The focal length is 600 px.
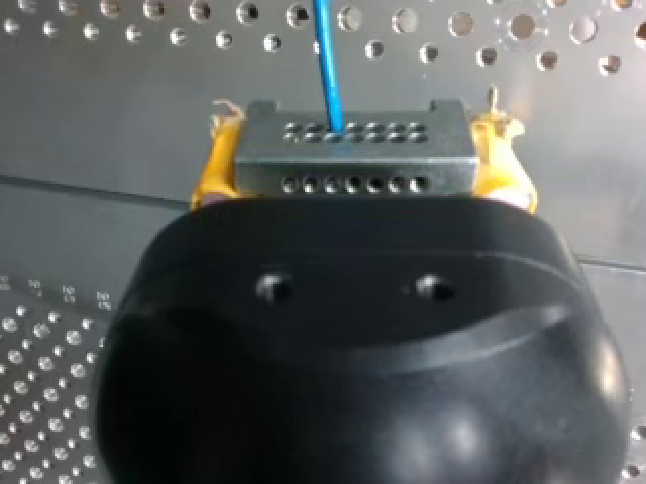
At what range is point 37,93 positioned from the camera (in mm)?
272

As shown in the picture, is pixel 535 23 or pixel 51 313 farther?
pixel 51 313

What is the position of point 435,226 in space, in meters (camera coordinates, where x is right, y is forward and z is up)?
(0.016, 0.085, 0.002)

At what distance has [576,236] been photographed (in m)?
0.225

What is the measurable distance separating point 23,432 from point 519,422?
359mm

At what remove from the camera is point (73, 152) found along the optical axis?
0.910ft

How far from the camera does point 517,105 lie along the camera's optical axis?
0.215m

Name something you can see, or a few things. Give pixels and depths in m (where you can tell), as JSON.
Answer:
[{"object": "counter", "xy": [57, 111], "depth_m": 0.273}, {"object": "blue cable", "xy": [328, 55]}, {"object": "connector", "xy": [356, 174], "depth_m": 0.119}]

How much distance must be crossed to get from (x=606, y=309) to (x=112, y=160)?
216 millimetres

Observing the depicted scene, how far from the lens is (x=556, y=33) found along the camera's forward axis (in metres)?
0.204

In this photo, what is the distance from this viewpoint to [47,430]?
0.348 meters

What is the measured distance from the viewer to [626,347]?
0.234m

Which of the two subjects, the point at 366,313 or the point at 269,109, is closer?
the point at 366,313

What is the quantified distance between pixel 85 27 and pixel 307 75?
0.098 meters

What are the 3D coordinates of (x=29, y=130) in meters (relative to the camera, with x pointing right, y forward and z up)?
(-0.134, 0.281, 0.051)

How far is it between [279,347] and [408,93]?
0.174m

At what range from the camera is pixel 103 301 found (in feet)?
0.993

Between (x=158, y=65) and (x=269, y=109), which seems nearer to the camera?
(x=269, y=109)
